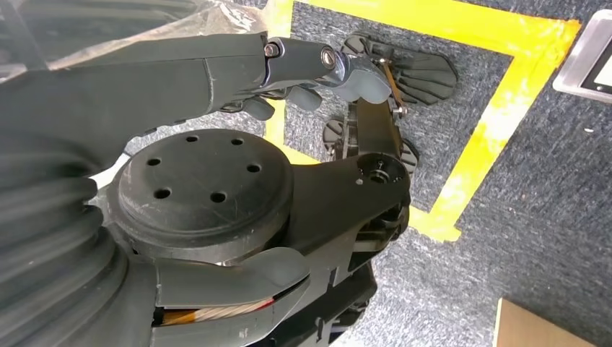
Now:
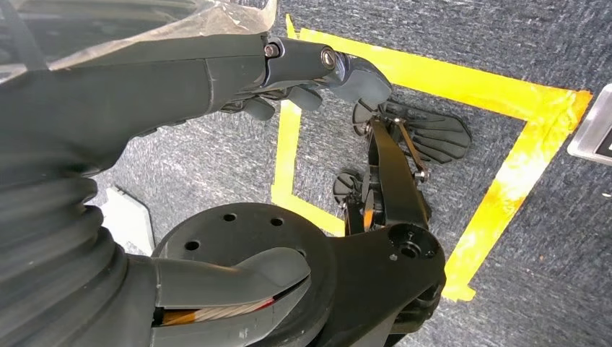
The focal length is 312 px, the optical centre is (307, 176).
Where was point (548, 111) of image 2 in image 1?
[536, 44]
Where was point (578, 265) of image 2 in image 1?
[557, 202]
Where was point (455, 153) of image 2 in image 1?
[441, 94]
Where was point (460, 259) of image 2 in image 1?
[446, 201]
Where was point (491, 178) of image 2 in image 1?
[477, 118]
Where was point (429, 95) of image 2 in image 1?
[416, 33]
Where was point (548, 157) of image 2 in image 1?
[533, 93]
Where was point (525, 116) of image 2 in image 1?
[513, 51]
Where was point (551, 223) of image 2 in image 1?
[534, 161]
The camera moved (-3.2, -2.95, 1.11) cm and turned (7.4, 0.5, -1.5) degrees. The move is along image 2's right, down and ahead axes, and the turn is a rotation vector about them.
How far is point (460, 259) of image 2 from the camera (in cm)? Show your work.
Same point in image 1: (446, 201)
Lens distortion: small
Corrected for the turn = (446, 201) rotated by (-7.4, -0.5, 1.5) degrees = (444, 246)
Parallax in x = 444 - 460 = -16 px
Pixels from centre = 444 - 307 = 137 px
Depth = (focal length · move right - pixels from centre · move ahead) / parallax = (312 · (-3.2) - 137 · 1.11) / (-16) = (-998.4 - 152.07) / (-16) = -1150.47 / (-16) = 71.9 cm
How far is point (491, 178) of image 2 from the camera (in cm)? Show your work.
Same point in image 1: (477, 118)
Lens distortion: small
Corrected for the turn = (477, 118) rotated by (-7.4, -0.5, 1.5) degrees = (472, 163)
Parallax in x = 472 - 491 = -19 px
Pixels from centre = 472 - 307 = 165 px
Depth = (focal length · move right - pixels from centre · move ahead) / parallax = (312 · (-3.2) - 165 · 1.11) / (-19) = (-998.4 - 183.15) / (-19) = -1181.55 / (-19) = 62.2 cm
